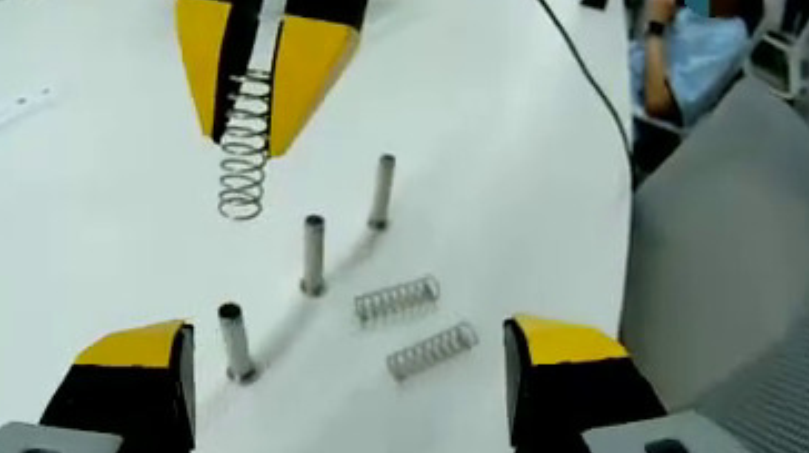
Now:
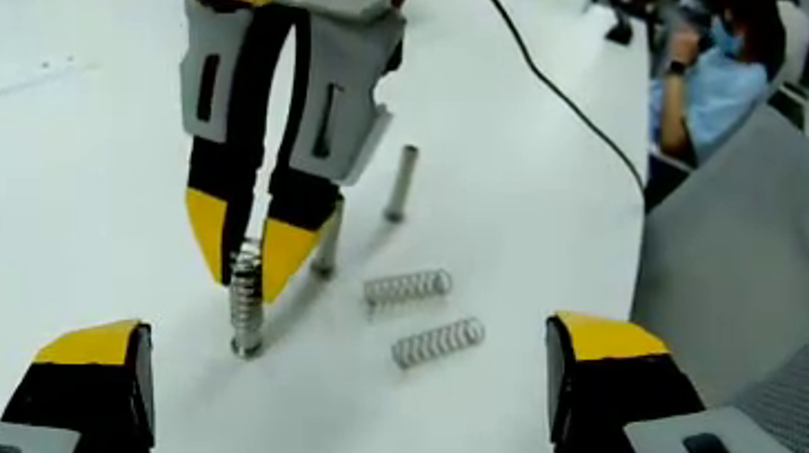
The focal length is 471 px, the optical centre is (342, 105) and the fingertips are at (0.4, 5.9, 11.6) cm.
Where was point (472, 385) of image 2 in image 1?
[468, 390]
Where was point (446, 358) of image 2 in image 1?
[440, 365]
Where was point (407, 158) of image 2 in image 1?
[385, 166]
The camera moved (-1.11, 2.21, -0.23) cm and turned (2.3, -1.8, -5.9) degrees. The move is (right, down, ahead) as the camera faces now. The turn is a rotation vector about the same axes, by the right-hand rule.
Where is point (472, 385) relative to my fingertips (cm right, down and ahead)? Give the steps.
In image 1: (468, 390)
Lens distortion: too large to triangulate
Depth by eye ≈ 21.5 cm
Right of the camera ≈ 7.0 cm
Down from the camera ≈ 15.1 cm
From the fingertips = (right, down, depth) - fingertips = (7.0, 15.1, 21.5) - (0.4, 5.9, 11.6) = (6.6, 9.2, 9.9) cm
Between the fingers? no
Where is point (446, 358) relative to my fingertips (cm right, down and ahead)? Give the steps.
In image 1: (440, 365)
Lens distortion: too large to triangulate
Depth by eye ≈ 23.2 cm
Right of the camera ≈ 5.8 cm
Down from the camera ≈ 14.2 cm
From the fingertips = (right, down, depth) - fingertips = (5.8, 14.2, 23.2) - (0.4, 5.9, 11.6) = (5.4, 8.3, 11.6) cm
Between the fingers? no
